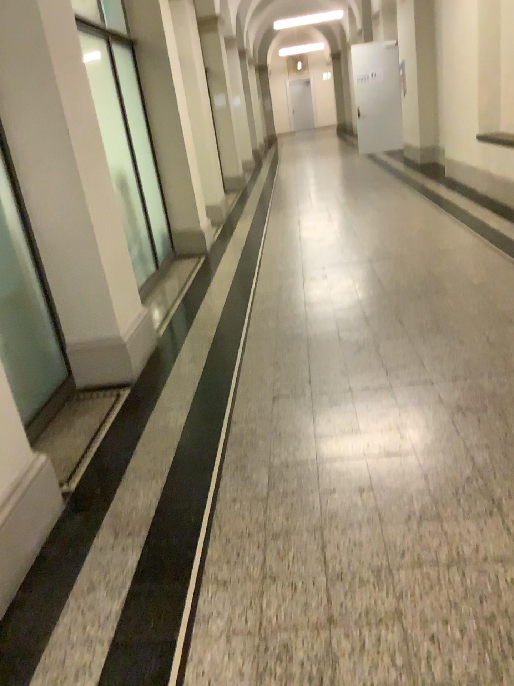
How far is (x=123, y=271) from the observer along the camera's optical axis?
139 inches

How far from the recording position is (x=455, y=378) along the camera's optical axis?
117 inches

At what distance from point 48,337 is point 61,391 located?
330 millimetres

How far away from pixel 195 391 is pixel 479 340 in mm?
1699

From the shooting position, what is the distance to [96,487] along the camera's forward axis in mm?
2486

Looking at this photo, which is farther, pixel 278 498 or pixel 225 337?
pixel 225 337

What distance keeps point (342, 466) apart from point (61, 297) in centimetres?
188

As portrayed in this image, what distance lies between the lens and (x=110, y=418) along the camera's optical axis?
3.10 m

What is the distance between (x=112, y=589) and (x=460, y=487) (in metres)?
1.30

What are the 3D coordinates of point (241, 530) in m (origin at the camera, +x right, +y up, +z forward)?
(-0.05, -0.72, 2.09)

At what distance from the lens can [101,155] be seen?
11.2 ft

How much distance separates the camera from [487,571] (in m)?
1.75

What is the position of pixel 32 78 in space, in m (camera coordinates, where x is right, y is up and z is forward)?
(-1.11, 1.28, 2.83)

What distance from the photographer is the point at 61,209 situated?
10.1 feet

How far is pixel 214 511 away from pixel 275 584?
47 centimetres

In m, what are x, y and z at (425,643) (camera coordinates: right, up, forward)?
(0.46, -0.84, 1.54)

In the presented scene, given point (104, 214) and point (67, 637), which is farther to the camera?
point (104, 214)

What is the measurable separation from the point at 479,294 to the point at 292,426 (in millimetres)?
2106

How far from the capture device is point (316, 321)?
407cm

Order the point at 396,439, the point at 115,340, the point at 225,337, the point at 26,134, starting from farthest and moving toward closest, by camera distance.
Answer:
1. the point at 225,337
2. the point at 115,340
3. the point at 26,134
4. the point at 396,439

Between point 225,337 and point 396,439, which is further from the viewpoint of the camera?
point 225,337

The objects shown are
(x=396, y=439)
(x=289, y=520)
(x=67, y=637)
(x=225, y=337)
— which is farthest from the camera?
(x=225, y=337)

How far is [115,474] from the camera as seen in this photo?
2.57m
